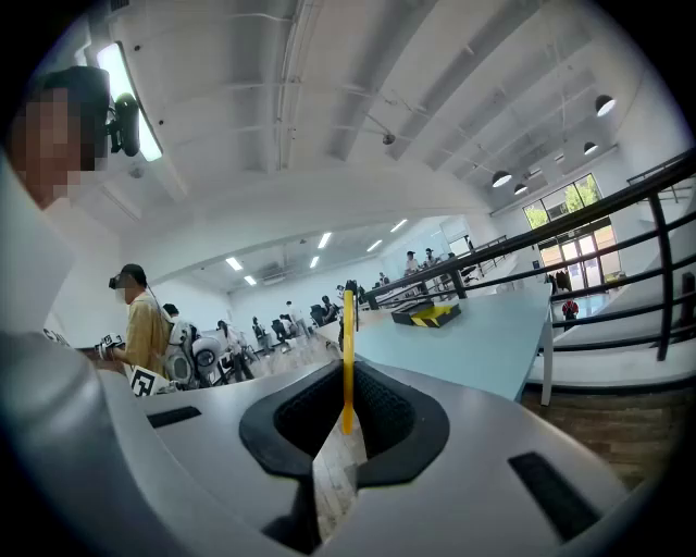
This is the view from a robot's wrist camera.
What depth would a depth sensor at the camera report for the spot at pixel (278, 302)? Approximately 5.65 meters
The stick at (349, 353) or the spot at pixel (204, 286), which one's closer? The stick at (349, 353)
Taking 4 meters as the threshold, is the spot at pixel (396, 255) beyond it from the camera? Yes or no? Yes
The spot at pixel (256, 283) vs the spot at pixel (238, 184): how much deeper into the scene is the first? Approximately 3.43 meters
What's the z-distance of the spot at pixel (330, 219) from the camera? Approximately 2.51 meters
